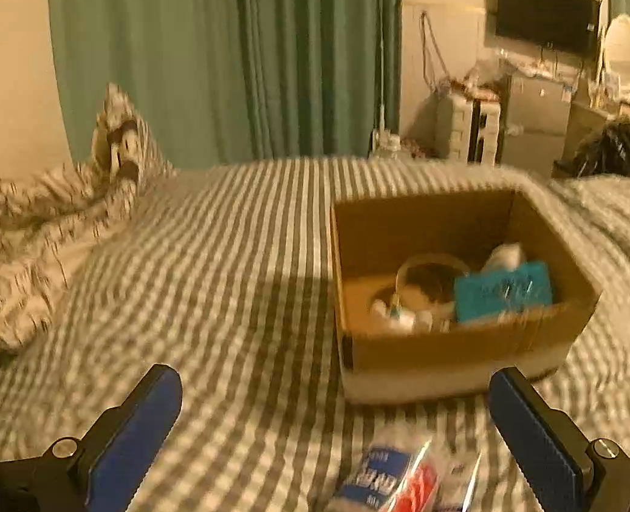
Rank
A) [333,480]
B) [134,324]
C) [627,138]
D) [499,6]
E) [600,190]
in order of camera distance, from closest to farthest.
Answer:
1. [333,480]
2. [134,324]
3. [600,190]
4. [627,138]
5. [499,6]

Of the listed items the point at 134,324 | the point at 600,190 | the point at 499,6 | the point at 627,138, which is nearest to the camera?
the point at 134,324

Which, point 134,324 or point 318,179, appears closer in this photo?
point 134,324

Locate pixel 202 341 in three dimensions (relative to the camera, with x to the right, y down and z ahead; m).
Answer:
(-0.117, 0.087, 0.366)

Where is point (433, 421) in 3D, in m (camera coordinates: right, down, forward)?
(0.103, 0.146, 0.295)

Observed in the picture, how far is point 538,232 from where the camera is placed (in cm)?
34.1

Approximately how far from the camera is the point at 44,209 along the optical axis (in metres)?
0.507

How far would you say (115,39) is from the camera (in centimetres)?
83.8

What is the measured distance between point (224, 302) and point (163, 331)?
0.080 m

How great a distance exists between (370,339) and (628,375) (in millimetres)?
310

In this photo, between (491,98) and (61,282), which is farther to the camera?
(491,98)

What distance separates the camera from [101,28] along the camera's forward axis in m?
0.754

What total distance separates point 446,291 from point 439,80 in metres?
2.018

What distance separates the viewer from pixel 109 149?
0.543 metres

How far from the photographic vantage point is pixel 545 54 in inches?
68.57

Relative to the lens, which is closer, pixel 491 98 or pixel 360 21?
pixel 491 98

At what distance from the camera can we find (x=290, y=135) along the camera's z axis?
2.330 metres

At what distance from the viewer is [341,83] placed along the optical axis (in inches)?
83.38

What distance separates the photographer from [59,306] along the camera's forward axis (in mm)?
392

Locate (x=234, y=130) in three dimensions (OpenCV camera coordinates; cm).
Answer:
(-45.3, -70.3, 198.3)

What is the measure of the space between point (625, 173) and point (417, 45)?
1407 mm

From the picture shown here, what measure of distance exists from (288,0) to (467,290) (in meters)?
2.189

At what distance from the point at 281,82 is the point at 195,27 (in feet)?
2.920
